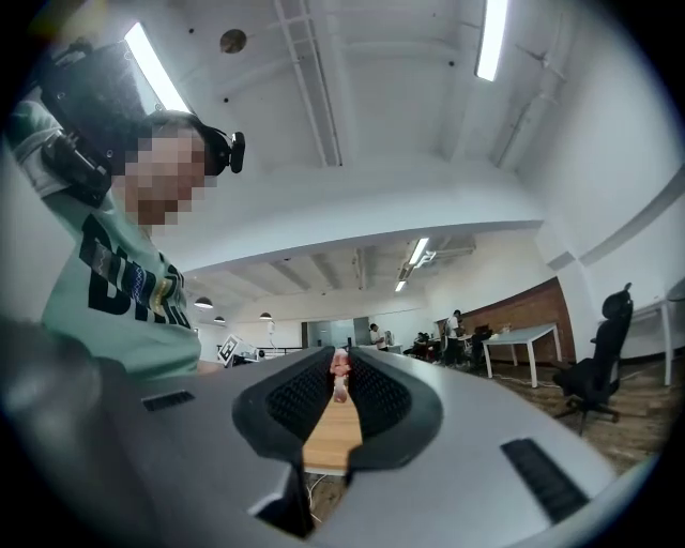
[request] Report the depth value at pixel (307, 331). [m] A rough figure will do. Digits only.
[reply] 5.58
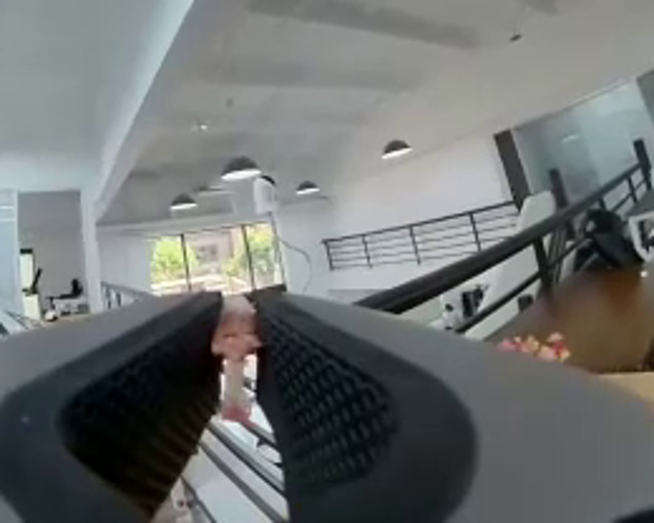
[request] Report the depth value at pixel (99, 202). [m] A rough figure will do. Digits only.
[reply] 4.36
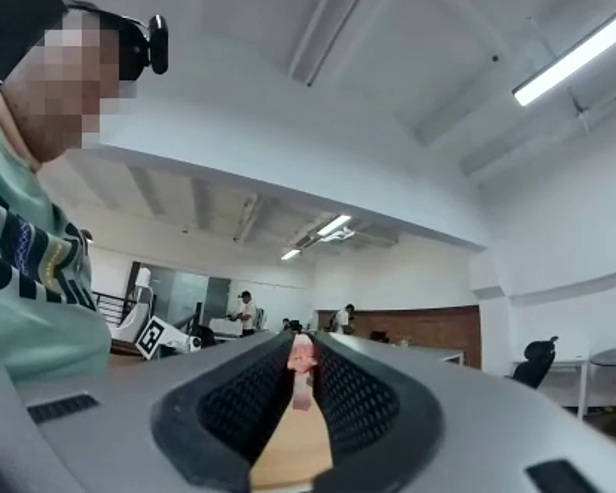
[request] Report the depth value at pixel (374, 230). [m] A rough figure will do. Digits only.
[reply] 4.66
